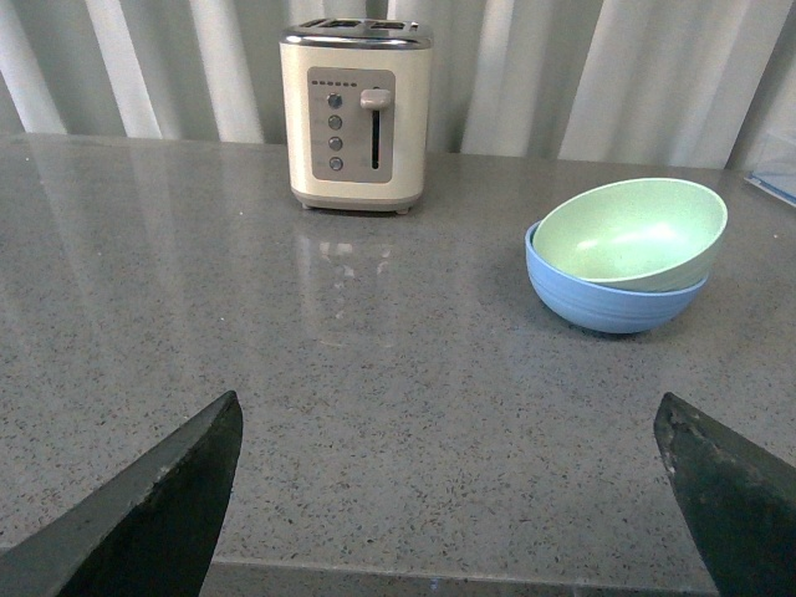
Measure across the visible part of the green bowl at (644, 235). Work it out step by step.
Real size ≈ 13.4 cm
Edges: (538, 226), (721, 239)
Size in pixels = √((721 − 538)² + (239 − 226)²) = 183 px
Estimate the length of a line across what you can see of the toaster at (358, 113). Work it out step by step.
Real size ≈ 14.3 cm
Edges: (285, 110), (427, 117)
Size in pixels = √((427 − 285)² + (117 − 110)²) = 142 px
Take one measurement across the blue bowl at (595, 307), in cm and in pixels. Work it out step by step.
Real size ≈ 11.0 cm
Edges: (527, 264), (678, 313)
Size in pixels = √((678 − 527)² + (313 − 264)²) = 159 px
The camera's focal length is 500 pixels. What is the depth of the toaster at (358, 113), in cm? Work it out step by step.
Depth = focal length × real size / size in pixels = 500 × 14.3 / 142 = 50.4 cm
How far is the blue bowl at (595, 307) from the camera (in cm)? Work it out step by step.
Depth = focal length × real size / size in pixels = 500 × 11.0 / 159 = 34.6 cm
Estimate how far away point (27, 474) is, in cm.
26.0
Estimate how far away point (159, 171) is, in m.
0.68
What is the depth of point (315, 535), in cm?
23.7
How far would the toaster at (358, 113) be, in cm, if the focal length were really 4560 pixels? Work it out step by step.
Depth = focal length × real size / size in pixels = 4560 × 14.3 / 142 = 459.2 cm
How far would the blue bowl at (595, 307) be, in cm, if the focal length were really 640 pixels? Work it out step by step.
Depth = focal length × real size / size in pixels = 640 × 11.0 / 159 = 44.3 cm
